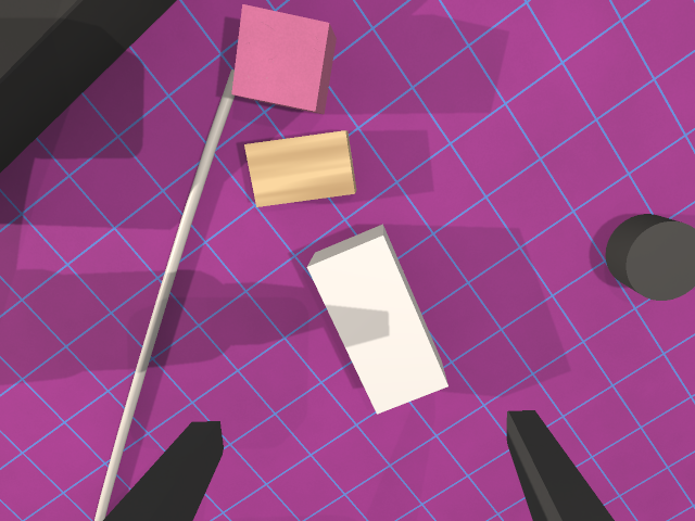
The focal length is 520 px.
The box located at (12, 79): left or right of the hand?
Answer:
left
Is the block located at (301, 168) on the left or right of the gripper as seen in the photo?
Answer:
left
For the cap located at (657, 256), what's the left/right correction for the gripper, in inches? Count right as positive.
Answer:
+4.9
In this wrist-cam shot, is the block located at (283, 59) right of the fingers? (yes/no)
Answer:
No.
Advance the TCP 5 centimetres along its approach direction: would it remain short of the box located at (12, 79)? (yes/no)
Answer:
Yes.
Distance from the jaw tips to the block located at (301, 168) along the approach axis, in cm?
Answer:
9.6
